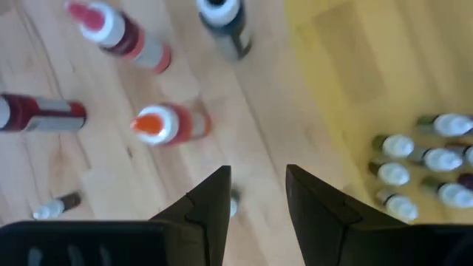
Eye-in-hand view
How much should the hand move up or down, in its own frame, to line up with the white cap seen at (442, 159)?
down by 0.029 m
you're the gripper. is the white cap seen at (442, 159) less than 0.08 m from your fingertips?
no
